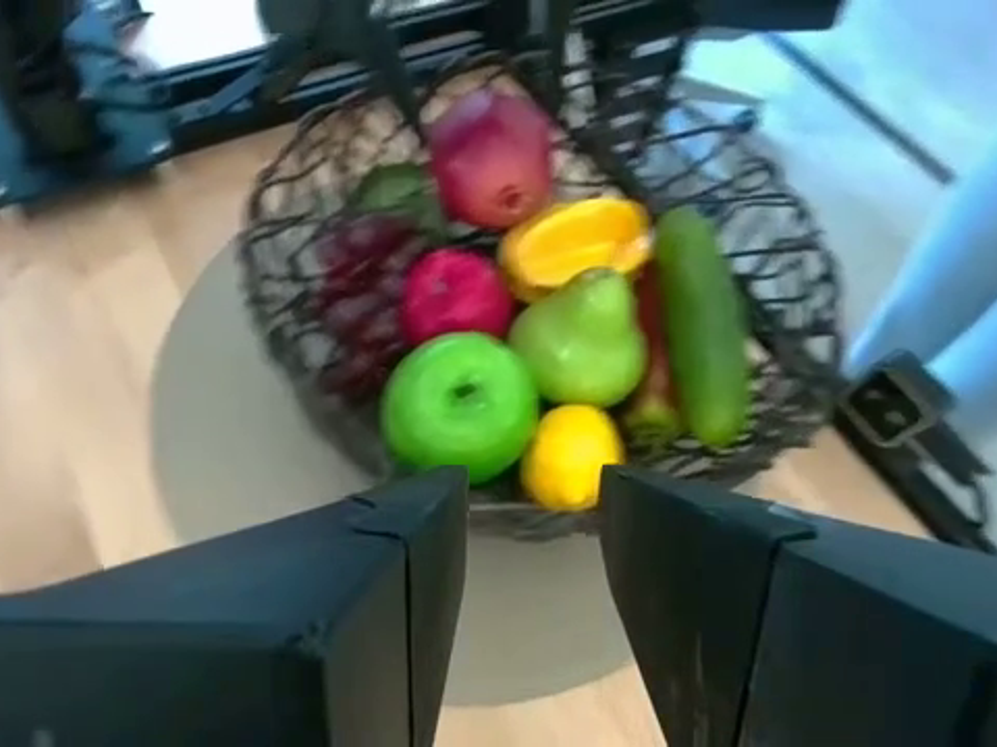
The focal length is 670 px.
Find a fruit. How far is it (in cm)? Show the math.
Position in the image: (457, 397)
Opposite edges: (388, 385), (537, 423)
Span in the image = sqrt((537 - 388)**2 + (423 - 385)**2) = 154 px
Real span ~ 7.6 cm
Depth = focal length * real span / span in the image = 670 * 7.6 / 154 = 33.1 cm
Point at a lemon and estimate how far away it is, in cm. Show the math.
Position in the image: (578, 443)
Opposite edges: (549, 509), (596, 409)
Span in the image = sqrt((596 - 549)**2 + (509 - 409)**2) = 110 px
Real span ~ 5.9 cm
Depth = focal length * real span / span in the image = 670 * 5.9 / 110 = 35.9 cm
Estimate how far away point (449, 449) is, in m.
0.322
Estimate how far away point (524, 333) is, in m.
0.367
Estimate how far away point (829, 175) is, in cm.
175.2
